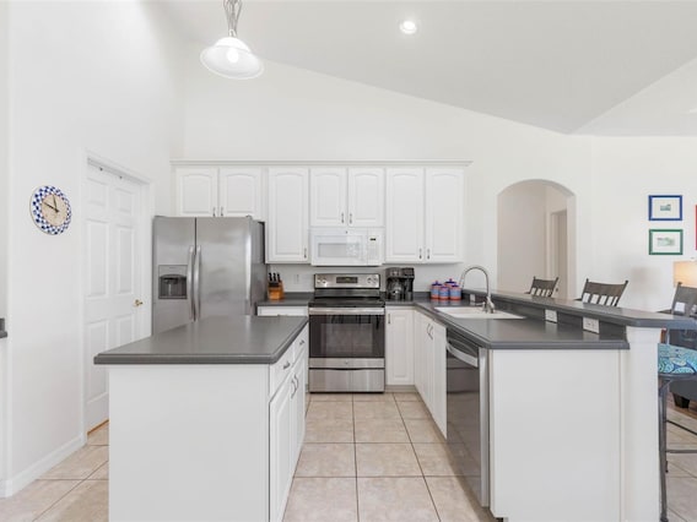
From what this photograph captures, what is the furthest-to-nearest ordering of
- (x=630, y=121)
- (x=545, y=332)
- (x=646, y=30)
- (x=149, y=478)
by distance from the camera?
1. (x=630, y=121)
2. (x=646, y=30)
3. (x=545, y=332)
4. (x=149, y=478)

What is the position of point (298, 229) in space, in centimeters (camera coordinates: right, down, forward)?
(-54, -34, 388)

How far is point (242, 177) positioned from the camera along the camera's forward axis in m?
3.87

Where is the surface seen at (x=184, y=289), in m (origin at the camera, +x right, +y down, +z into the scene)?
(-1.58, 0.28, 3.44)

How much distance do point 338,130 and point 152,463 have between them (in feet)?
12.4

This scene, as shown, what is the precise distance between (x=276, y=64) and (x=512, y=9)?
2645 mm

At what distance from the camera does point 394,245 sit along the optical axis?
12.8 ft

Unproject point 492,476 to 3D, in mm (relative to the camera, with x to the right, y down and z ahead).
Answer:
(666, 996, 1662)

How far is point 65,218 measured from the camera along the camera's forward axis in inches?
94.5

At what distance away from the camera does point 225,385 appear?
141 centimetres

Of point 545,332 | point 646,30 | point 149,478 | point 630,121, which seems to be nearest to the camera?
point 149,478

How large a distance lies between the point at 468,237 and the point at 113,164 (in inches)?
144

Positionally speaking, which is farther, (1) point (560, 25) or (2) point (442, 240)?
(2) point (442, 240)

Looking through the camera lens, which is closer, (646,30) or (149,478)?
(149,478)

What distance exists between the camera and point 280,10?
3306mm

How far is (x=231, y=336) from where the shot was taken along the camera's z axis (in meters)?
1.77

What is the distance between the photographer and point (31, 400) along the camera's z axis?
212cm

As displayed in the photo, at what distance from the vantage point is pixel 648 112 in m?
3.57

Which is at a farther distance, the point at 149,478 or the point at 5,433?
the point at 5,433

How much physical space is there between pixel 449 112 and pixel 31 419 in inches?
183

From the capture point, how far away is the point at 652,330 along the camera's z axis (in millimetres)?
1608

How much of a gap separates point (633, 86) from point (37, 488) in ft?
17.4

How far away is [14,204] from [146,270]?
4.64ft
